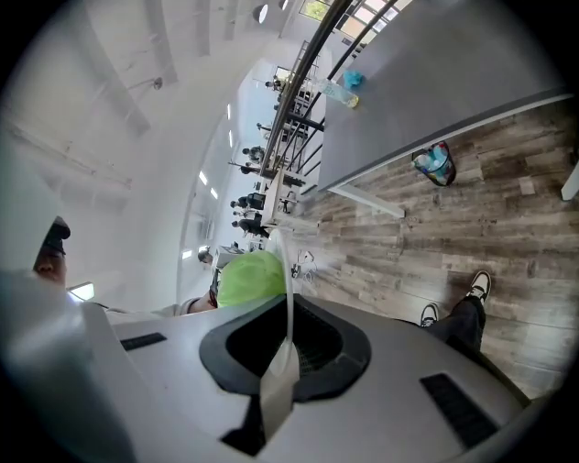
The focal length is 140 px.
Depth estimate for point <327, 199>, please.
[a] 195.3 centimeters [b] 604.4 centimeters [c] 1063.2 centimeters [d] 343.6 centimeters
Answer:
a
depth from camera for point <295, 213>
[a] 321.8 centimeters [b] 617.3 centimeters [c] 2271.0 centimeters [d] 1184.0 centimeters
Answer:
a
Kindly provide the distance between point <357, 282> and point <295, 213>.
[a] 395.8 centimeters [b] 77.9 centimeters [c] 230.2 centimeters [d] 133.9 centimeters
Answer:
c
